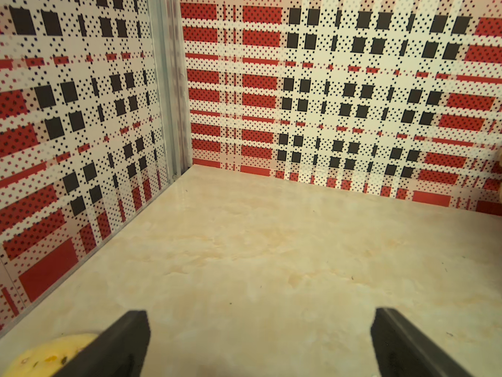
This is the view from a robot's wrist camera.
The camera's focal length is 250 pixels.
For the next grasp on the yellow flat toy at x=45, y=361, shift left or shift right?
Left.
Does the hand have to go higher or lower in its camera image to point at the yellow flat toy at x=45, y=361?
Down.
